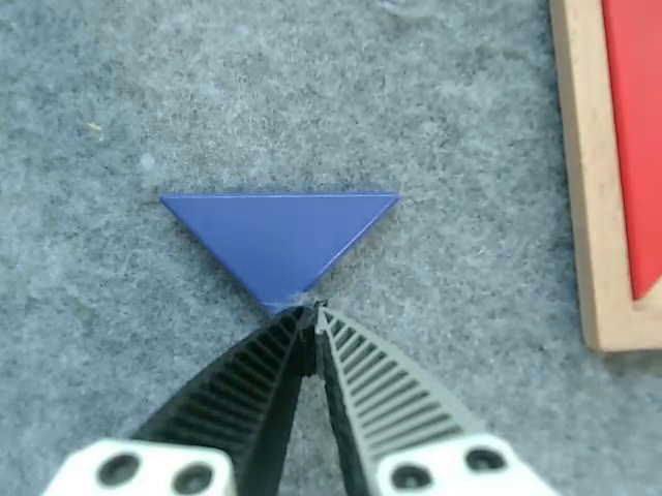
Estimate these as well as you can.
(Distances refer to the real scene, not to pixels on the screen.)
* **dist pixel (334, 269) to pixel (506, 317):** 5 centimeters.
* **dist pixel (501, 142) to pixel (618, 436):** 8 centimeters.
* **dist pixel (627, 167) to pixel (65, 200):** 15 centimeters.
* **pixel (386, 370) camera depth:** 10 centimeters.
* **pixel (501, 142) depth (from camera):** 13 centimeters.
